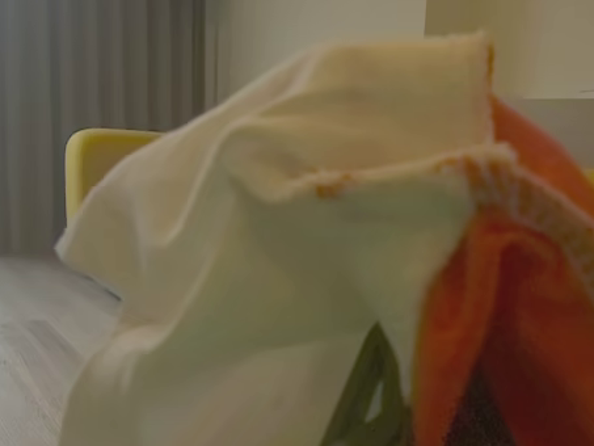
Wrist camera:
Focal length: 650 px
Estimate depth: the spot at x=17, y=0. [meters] 3.340 m
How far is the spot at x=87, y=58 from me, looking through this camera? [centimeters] 352.5 cm
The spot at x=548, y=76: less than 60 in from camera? nope
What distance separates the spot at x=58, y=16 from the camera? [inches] 135.2 in
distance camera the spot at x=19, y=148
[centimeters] 341.9 cm
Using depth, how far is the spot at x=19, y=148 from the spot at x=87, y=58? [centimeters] 55.4 cm
